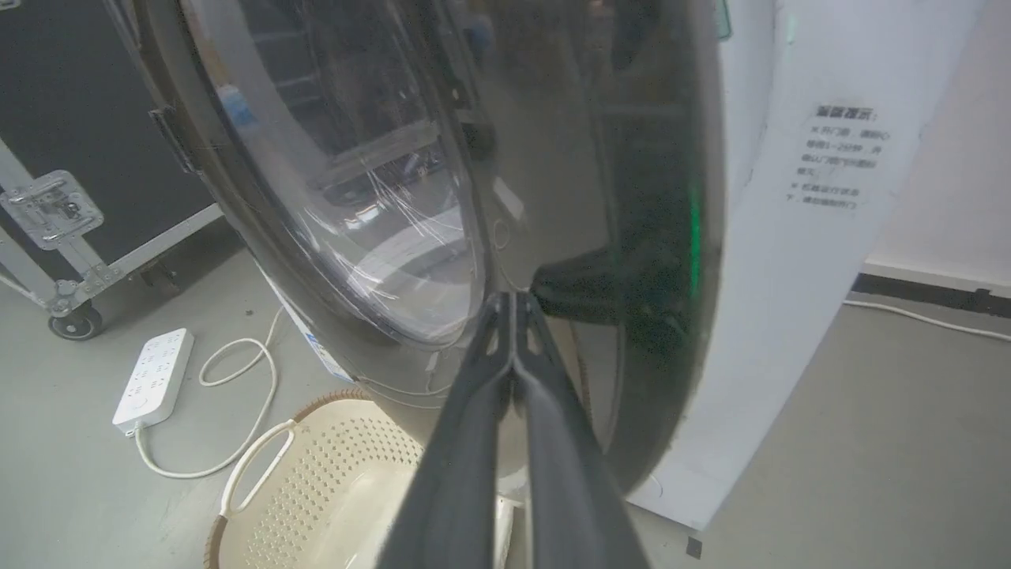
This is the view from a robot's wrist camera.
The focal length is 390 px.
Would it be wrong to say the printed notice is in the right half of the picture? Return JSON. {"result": "no"}
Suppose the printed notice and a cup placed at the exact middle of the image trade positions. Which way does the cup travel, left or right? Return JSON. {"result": "right"}
